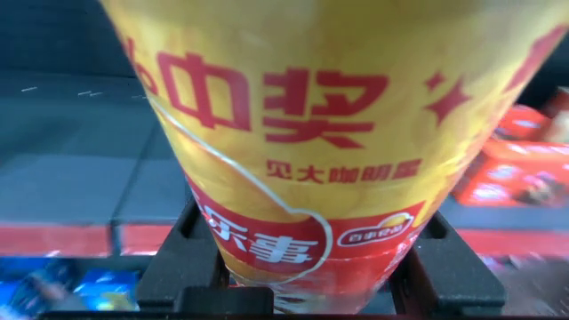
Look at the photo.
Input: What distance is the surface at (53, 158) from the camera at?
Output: 0.45m.
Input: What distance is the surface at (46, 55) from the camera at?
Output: 0.58m.
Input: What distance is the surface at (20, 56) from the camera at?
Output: 0.58m.
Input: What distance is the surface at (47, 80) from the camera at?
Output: 0.60m.
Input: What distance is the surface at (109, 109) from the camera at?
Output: 0.56m.
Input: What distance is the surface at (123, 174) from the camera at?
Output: 0.44m.
